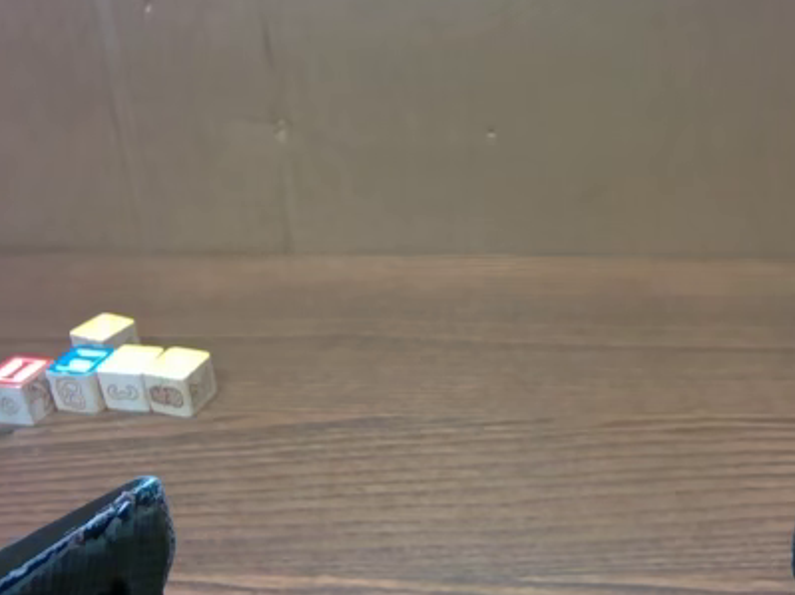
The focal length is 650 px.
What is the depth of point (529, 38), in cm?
55.7
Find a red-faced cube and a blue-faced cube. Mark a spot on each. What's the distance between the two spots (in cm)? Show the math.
Red-faced cube: at (16, 391), depth ≈ 38.5 cm
Blue-faced cube: at (76, 381), depth ≈ 39.8 cm
Offset in the image plane ≈ 2.9 cm
Depth offset = 39.8 - 38.5 = 1.3 cm
Straight-line distance = √(offset in the image plane² + depth offset²) = √(2.9² + 1.3²) = 3.2 cm
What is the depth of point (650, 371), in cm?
45.7
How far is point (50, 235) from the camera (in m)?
0.636
